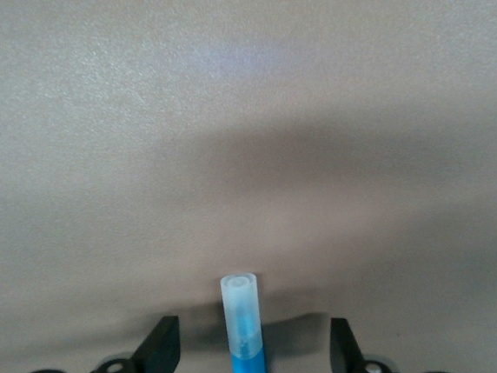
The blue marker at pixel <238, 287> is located 34 millimetres from the end effector's fingertips.
